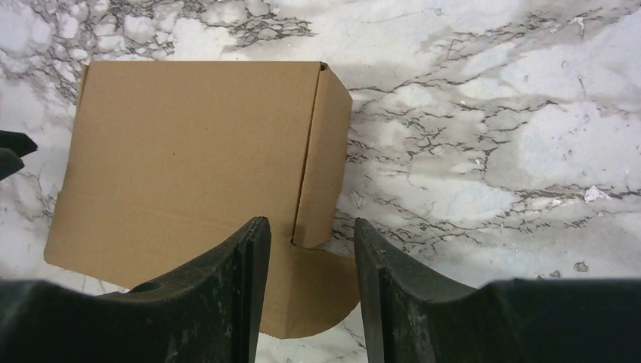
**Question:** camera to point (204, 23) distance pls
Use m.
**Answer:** 0.256

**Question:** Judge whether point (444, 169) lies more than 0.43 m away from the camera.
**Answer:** No.

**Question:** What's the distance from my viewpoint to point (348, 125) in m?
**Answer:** 0.206

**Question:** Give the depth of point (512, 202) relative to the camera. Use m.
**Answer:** 0.176

